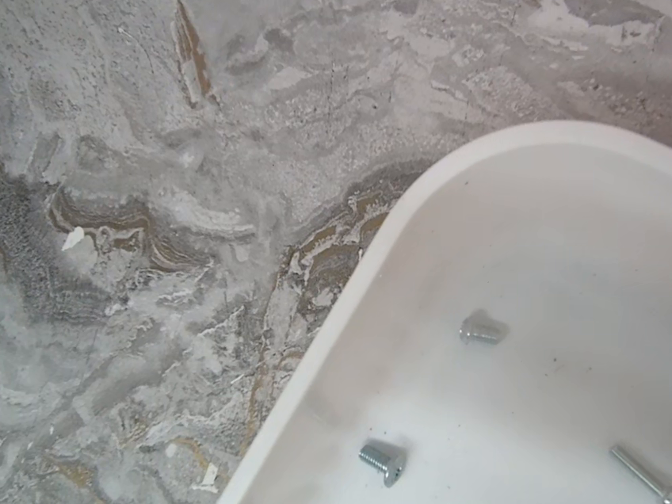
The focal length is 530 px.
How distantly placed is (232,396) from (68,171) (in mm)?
132

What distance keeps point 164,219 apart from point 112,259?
3.0cm

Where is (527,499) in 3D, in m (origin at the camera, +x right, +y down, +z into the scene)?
(0.067, 0.082, 0.175)

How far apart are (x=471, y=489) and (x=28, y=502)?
0.193 m

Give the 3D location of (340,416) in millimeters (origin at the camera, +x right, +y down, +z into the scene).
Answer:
(2, 54, 183)

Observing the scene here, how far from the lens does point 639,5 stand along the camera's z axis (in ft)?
0.671

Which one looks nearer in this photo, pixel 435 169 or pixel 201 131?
pixel 435 169

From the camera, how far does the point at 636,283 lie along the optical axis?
0.175m

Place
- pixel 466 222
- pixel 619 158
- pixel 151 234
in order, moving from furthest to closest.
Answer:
pixel 151 234, pixel 466 222, pixel 619 158

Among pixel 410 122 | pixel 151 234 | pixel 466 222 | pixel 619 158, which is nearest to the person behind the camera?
pixel 619 158

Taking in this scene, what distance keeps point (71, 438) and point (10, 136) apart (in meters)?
0.143

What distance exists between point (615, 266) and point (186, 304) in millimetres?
172

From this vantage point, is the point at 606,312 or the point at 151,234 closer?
the point at 606,312

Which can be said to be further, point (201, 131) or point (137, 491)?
point (201, 131)

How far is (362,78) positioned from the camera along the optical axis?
233 mm

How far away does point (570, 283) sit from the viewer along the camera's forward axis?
18.6cm

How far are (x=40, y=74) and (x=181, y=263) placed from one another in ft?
0.408

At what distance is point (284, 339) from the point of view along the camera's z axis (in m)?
0.218

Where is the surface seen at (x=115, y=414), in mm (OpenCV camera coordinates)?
(-94, 67, 234)

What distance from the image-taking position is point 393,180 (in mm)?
219

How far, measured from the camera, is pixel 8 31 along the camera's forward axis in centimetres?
30.0

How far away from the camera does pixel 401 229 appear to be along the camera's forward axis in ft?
0.471

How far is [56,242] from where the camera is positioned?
0.263 m
